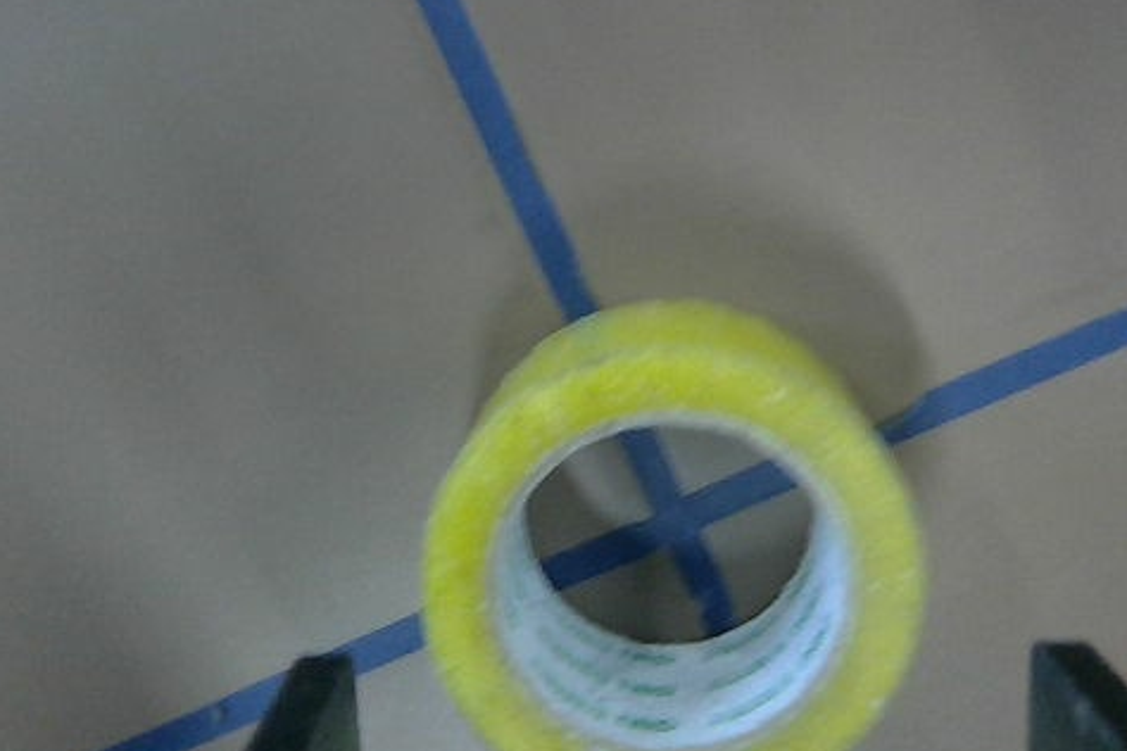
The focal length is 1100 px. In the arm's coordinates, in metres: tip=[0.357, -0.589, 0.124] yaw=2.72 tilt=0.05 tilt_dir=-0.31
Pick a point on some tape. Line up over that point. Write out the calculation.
Tape: pixel (676, 730)
Going straight down, the gripper lands at: (678, 451)
Offset right in the picture ~ -0.001 m
Offset up in the picture ~ -0.056 m
Picture right, in the arm's axes = (cos(yaw), sin(yaw)) = (cos(2.72), sin(2.72)) = (-0.912, 0.409)
Picture up, in the arm's axes = (-sin(yaw), cos(yaw)) = (-0.409, -0.912)
Move = offset right * picture right + offset up * picture up = -0.001 * (-0.912, 0.409) + (-0.056) * (-0.409, -0.912) = (0.024, 0.051) m
Target = tip + move = (0.357, -0.589) + (0.024, 0.051) = (0.381, -0.538) m
Length of the move = sqrt(0.024**2 + 0.051**2) = 0.056 m
Lined up before the move (within 0.02 m)? 0.056 >= 0.02, so no
